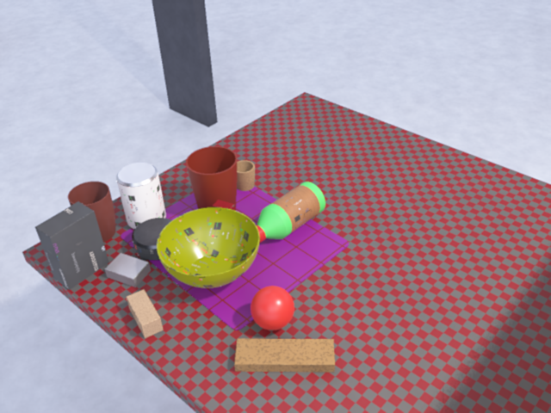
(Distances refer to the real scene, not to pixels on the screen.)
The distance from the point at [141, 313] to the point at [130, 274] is 10.1 cm.
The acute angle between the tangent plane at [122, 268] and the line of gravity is 90 degrees.
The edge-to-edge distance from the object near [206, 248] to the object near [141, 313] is 4.9 cm.
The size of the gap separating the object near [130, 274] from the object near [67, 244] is 1.9 cm.
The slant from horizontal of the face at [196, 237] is 50 degrees.
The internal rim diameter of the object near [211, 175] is 8.8 cm.
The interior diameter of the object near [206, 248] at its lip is 16.5 cm.
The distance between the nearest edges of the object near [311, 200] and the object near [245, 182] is 10.3 cm.
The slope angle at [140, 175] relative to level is 0 degrees.
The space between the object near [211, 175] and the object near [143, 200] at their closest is 5.4 cm.
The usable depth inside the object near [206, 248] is 6.9 cm.
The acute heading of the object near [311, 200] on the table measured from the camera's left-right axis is 46 degrees.
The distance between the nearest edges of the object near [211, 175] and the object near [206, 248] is 4.0 cm.
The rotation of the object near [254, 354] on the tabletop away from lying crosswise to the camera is 2 degrees.
